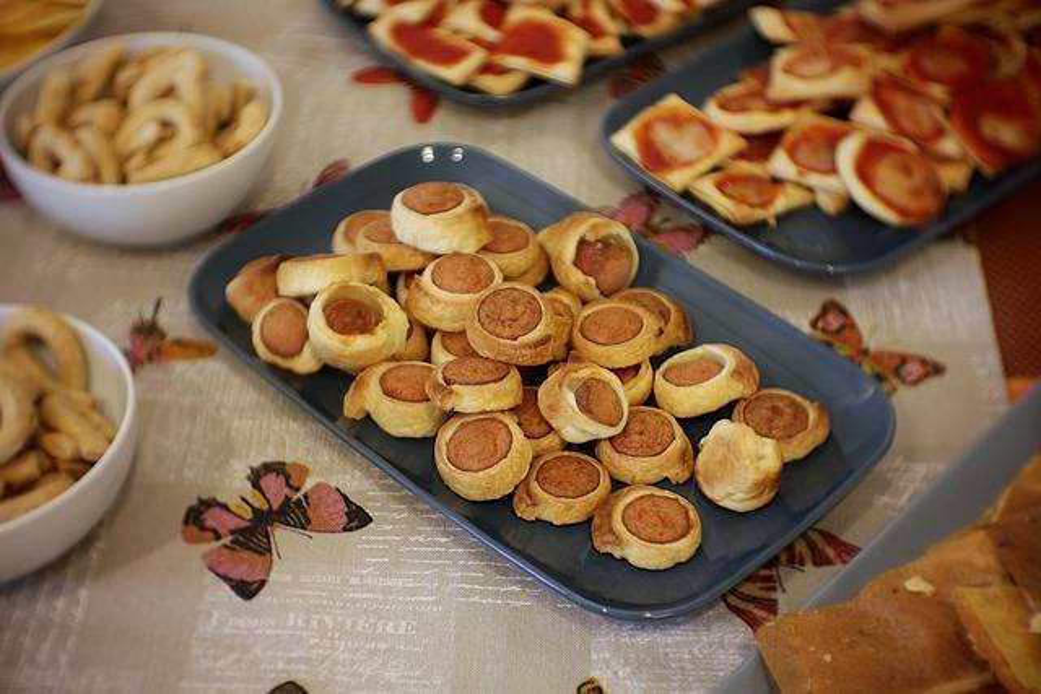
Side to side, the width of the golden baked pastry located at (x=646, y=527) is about 4.4cm.
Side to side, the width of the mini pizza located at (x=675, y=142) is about 4.7cm.
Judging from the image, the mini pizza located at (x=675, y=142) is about 6.7cm long.
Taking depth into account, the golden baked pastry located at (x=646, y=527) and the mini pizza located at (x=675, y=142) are 26.3cm apart.
